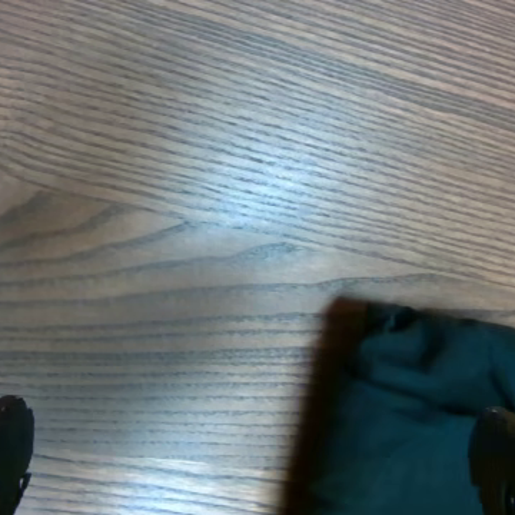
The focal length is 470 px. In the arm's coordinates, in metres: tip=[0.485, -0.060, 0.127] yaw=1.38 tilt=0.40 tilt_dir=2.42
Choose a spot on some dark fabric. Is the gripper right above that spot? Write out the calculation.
Dark fabric: pixel (435, 366)
Where the gripper would land: (195, 297)
Offset right in the image ≈ 0.120 m
Offset up in the image ≈ -0.035 m
Image right, in the arm's axes = (cos(yaw), sin(yaw)) = (cos(1.38), sin(1.38)) = (0.190, 0.982)
Image up, in the arm's axes = (-sin(yaw), cos(yaw)) = (-0.982, 0.190)
Move = offset right * image right + offset up * image up = 0.120 * (0.190, 0.982) + (-0.035) * (-0.982, 0.190) = (0.057, 0.111) m
New position = tip + move = (0.485, -0.060) + (0.057, 0.111) = (0.542, 0.051) m
Distance to move = sqrt(0.057^2 + 0.111^2) = 0.125 m
Lined up (within 0.02 m)? 0.125 >= 0.02, so no
